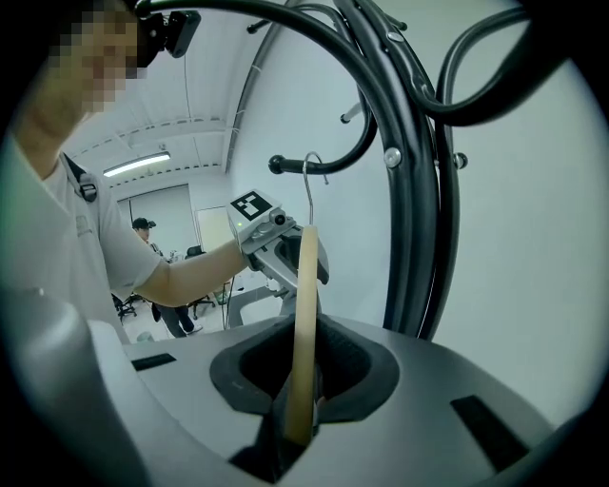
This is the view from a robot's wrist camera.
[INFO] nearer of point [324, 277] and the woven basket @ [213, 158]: Not in frame.
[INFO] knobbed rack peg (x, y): [286, 166]
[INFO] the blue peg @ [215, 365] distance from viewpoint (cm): Not in frame.
